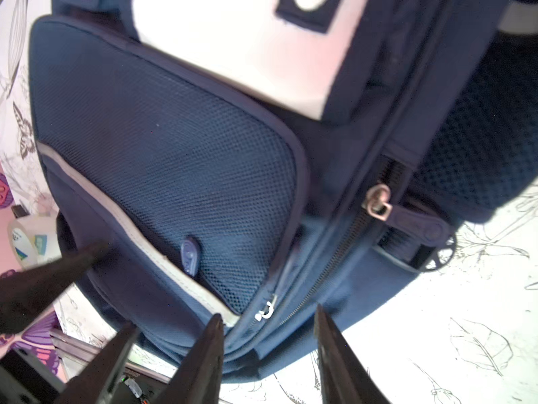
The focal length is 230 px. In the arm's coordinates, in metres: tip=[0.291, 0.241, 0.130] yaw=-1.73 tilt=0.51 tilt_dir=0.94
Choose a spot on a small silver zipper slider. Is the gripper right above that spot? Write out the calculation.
Small silver zipper slider: at (265, 311)
Going straight down, the gripper lands at: (284, 296)
Error right in the picture ≈ -0.009 m
Error up in the picture ≈ -0.011 m
Picture right, in the arm's axes = (cos(yaw), sin(yaw)) = (cos(-1.73), sin(-1.73)) = (-0.159, -0.987)
Picture up, in the arm's axes = (-sin(yaw), cos(yaw)) = (0.987, -0.159)
Move = error right · picture right + error up · picture up = -0.009 · (-0.159, -0.987) + (-0.011) · (0.987, -0.159) = (-0.009, 0.011) m
Target = tip + move = (0.291, 0.241) + (-0.009, 0.011) = (0.282, 0.252) m
Distance to move = √((-0.009)² + 0.011²) = 0.014 m
Lined up (within 0.02 m)? 0.014 < 0.02, so yes
